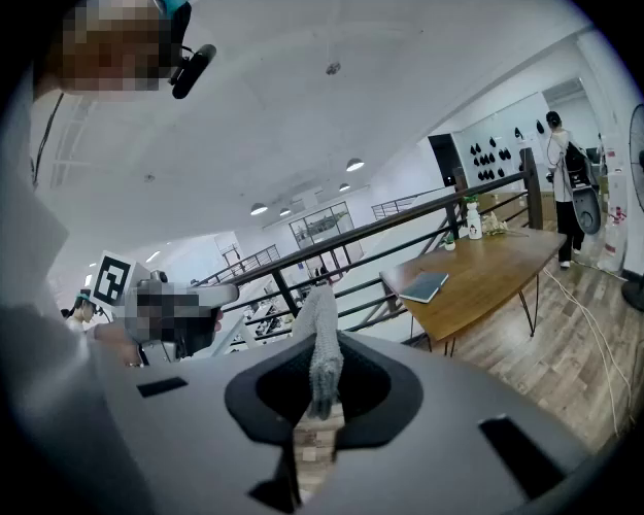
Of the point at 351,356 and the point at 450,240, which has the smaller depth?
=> the point at 351,356
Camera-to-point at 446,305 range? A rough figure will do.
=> 45 cm
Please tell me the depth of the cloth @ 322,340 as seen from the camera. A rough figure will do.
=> 9 cm
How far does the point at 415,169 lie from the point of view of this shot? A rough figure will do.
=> 355 cm
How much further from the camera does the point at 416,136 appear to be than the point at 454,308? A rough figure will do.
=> 219 cm
